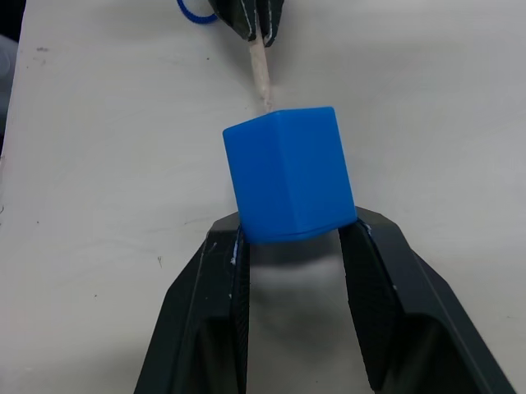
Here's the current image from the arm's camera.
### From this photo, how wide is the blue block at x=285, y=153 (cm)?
Measured across, the blue block at x=285, y=153 comes to 2.9 cm.

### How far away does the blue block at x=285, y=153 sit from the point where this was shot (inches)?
Along the camera's viewing axis, the blue block at x=285, y=153 is 3.0 in out.

